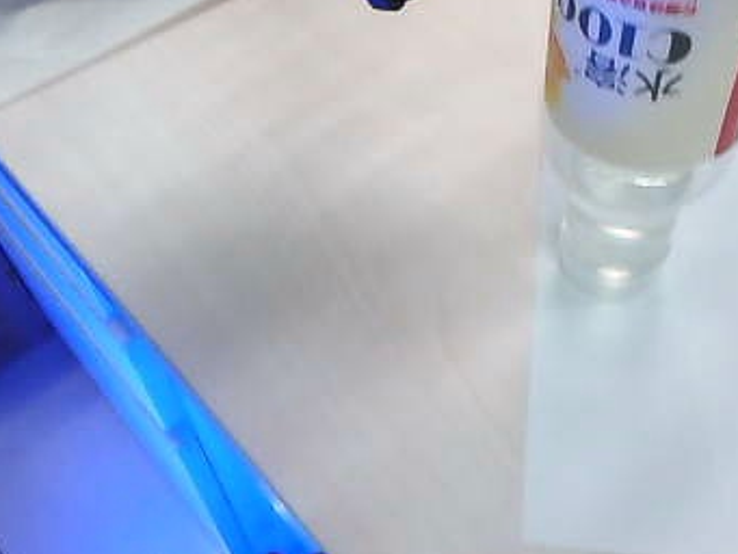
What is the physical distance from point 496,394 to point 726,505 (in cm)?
8.4

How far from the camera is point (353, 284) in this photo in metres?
0.393

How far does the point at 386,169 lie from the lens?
1.388 feet

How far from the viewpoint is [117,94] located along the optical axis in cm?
45.7

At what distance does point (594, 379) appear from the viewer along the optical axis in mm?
364

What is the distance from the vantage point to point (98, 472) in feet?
4.108

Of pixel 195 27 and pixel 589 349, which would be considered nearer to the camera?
pixel 589 349

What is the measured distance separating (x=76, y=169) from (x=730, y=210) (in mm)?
279

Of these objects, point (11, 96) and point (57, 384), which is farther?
point (57, 384)

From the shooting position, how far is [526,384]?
365 millimetres

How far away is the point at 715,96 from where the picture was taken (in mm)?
274

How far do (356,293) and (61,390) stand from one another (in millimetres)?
1014

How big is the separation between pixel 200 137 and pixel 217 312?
0.092 m

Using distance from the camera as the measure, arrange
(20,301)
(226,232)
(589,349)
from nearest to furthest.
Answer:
(589,349)
(226,232)
(20,301)

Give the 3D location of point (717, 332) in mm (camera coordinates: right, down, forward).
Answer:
(131, 20, 371)

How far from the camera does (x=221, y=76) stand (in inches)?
18.07

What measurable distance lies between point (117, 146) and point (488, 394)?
0.659 ft

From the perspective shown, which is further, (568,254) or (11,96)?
(11,96)

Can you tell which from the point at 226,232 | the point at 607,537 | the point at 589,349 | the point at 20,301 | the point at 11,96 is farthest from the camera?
the point at 20,301

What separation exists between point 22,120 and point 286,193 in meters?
0.133

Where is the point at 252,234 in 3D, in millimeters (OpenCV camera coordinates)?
(-49, -18, 409)

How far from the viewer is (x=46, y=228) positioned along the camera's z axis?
0.421 m

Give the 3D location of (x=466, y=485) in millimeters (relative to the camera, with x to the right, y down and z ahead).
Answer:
(34, 71, 347)
